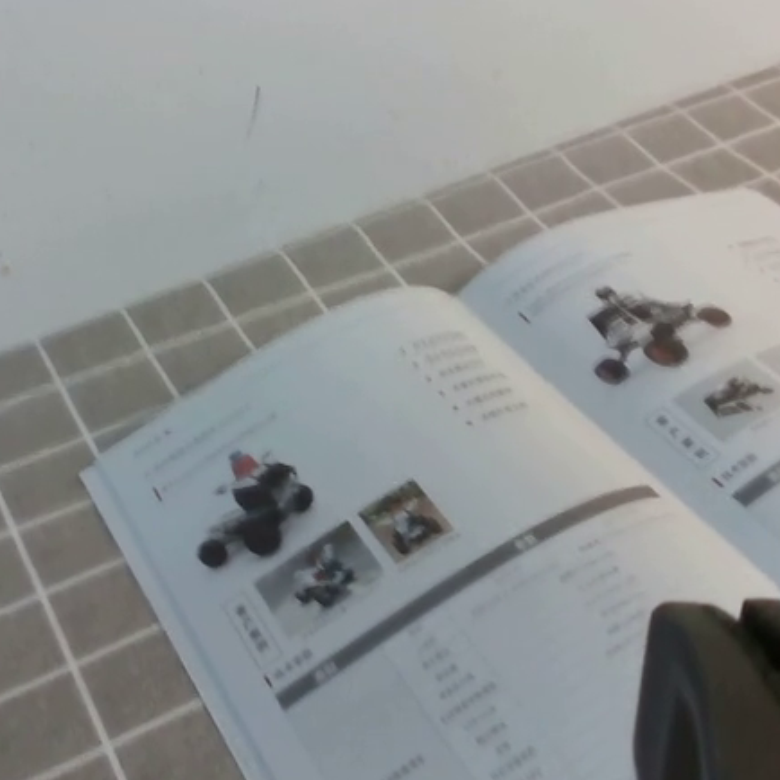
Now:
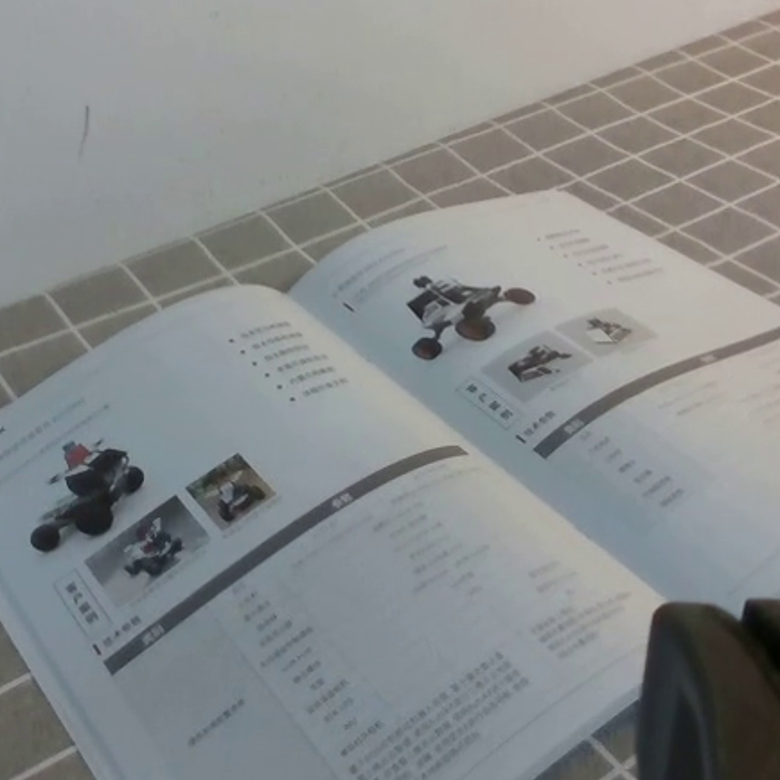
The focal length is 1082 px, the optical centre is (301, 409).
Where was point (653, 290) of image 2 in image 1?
out of view
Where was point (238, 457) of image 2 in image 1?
[413, 483]
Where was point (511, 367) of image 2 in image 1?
[706, 399]
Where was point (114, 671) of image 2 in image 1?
[286, 707]
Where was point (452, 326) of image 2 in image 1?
[639, 347]
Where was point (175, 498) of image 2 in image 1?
[346, 524]
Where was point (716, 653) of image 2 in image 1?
on the gripper
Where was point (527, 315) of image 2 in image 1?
[723, 339]
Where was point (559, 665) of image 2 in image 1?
hidden
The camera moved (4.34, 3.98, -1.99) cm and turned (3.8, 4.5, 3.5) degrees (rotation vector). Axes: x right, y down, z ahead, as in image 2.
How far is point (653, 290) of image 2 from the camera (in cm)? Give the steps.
Same point in image 1: out of view, so can't triangulate
Depth by eye ~ 61.5 cm
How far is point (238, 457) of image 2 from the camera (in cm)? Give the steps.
Same point in image 1: (413, 483)
Lens distortion: small
Corrected for the turn = (413, 483) rotated by (-3.8, -4.5, -3.5) degrees = (335, 551)
Shift in x = 335 - 238 = 97 px
Pixels from centre = 335 - 301 = 34 px
Depth = (focal length * move right - pixels from centre * move ahead) / shift = (1082 * 4.34 - 34 * (-1.99)) / 97 = (4695.88 - (-67.66)) / 97 = 4763.54 / 97 = 49.1 cm
